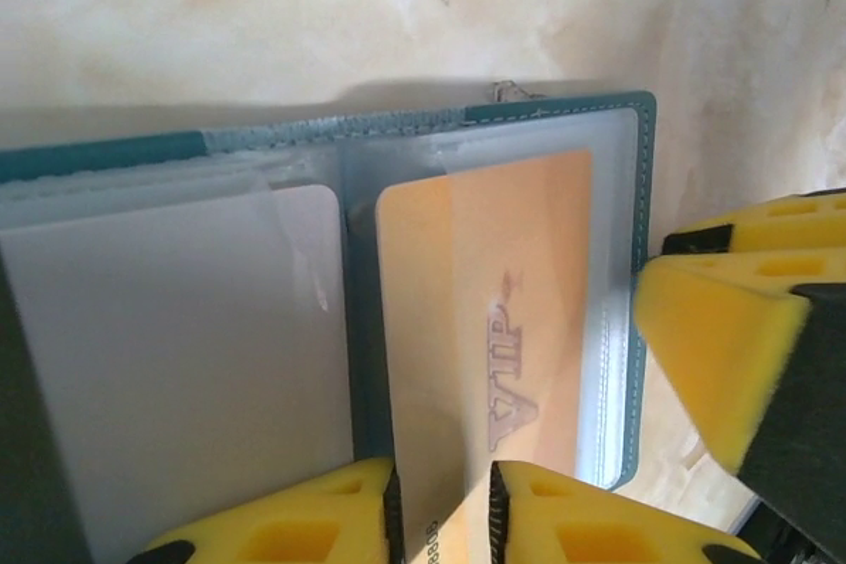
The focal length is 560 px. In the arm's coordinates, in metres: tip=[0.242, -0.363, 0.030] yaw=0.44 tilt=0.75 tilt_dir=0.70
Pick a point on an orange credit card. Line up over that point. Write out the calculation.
Orange credit card: at (488, 349)
Going straight down, the gripper lands at: (447, 486)
Error right in the picture: about 0.009 m
Error up in the picture: about 0.022 m
Picture right, in the arm's axes = (cos(yaw), sin(yaw)) = (cos(0.44), sin(0.44)) = (0.905, 0.426)
Picture up, in the arm's axes = (-sin(yaw), cos(yaw)) = (-0.426, 0.905)
Move = error right * picture right + error up * picture up = 0.009 * (0.905, 0.426) + 0.022 * (-0.426, 0.905) = (-0.001, 0.024) m
Target = tip + move = (0.242, -0.363) + (-0.001, 0.024) = (0.241, -0.339) m
Length of the move = sqrt((-0.001)^2 + 0.024^2) = 0.024 m
Lined up before the move (within 0.02 m)? 0.024 >= 0.02, so no
